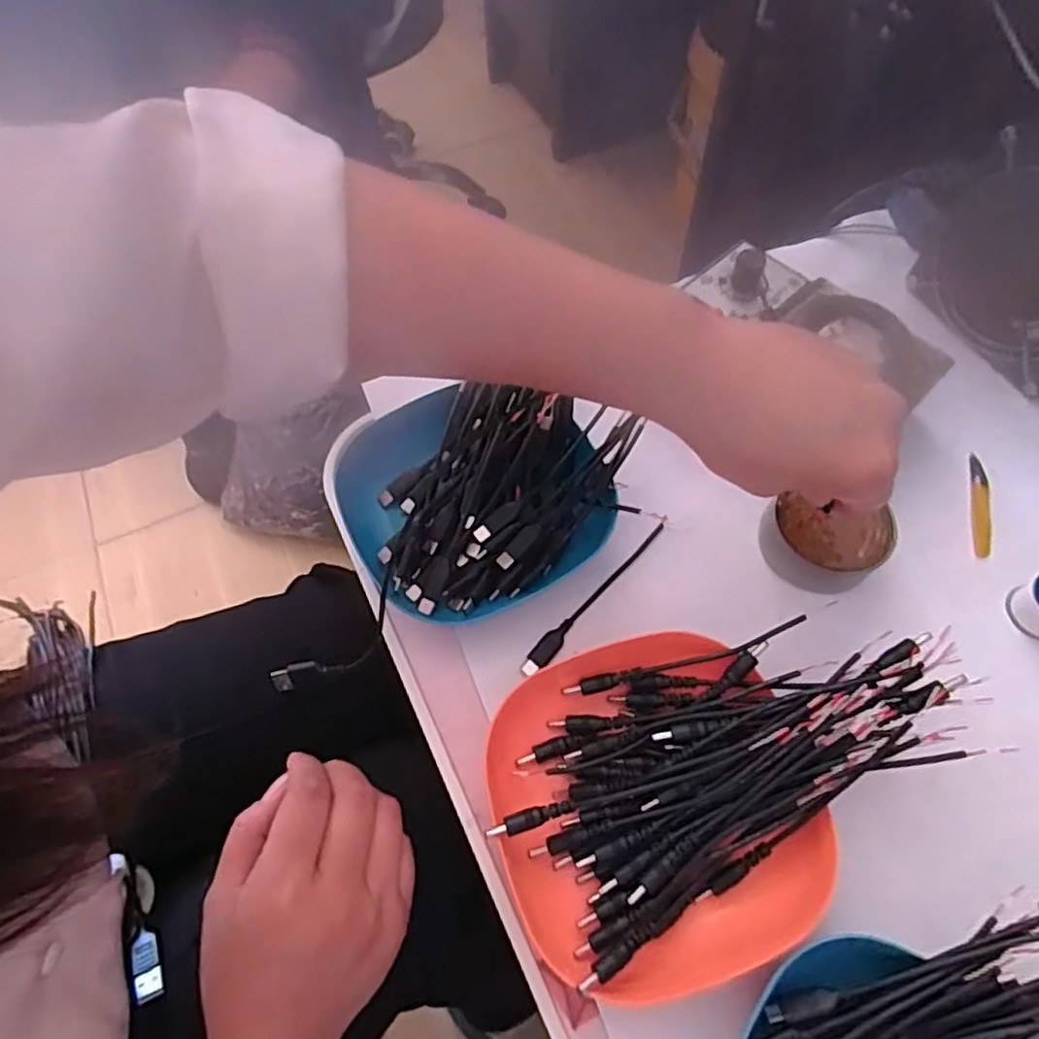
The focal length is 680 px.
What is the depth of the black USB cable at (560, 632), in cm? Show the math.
Opposite edges: (663, 519), (528, 677)
Physical span parallel to the image plane ≈ 11.3 cm
Apparent span = √((663 − 528)² + (677 − 519)²) = 208 px
Distance from the camera = focal length × physical span / apparent span = 680 × 11.3 / 208 = 36.9 cm
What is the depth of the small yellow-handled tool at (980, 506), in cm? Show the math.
Opposite edges: (977, 456), (983, 559)
Physical span parallel to the image plane ≈ 6.0 cm
Apparent span = √((983 − 977)² + (559 − 456)²) = 103 px
Distance from the camera = focal length × physical span / apparent span = 680 × 6.0 / 103 = 39.6 cm
